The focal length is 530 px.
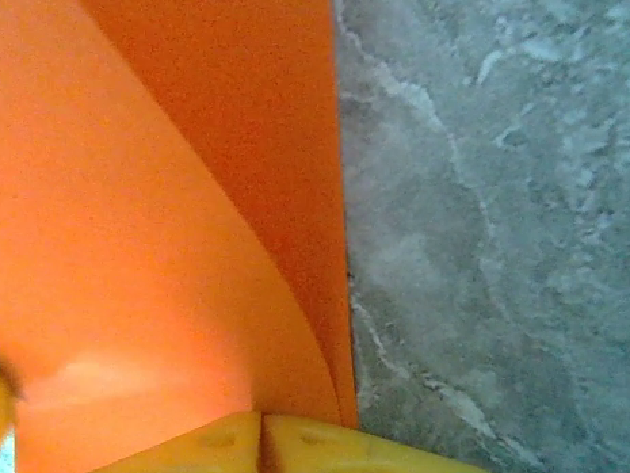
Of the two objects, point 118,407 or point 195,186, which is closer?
point 195,186

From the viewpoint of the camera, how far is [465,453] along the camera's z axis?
6.3 cm

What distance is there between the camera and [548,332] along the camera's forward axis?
0.174ft

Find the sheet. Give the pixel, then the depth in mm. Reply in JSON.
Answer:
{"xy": [110, 179], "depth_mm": 71}

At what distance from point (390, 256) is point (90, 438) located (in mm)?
79

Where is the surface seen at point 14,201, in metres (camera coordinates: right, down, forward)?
(-0.049, -0.006, 0.082)

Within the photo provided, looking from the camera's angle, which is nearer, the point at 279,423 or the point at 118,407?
the point at 279,423

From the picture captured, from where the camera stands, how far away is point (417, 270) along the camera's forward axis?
5.7 cm

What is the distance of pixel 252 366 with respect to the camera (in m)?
0.074

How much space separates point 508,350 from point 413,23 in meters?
0.033

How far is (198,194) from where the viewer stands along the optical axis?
65 mm

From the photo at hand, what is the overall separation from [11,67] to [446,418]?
0.073 metres

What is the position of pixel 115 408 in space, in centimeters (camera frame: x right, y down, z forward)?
(-3.6, 3.1, 9.3)

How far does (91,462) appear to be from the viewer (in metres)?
0.106

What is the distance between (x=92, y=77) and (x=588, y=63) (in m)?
0.055

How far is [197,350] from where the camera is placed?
77 millimetres

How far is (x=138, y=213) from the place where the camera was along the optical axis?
0.071 m
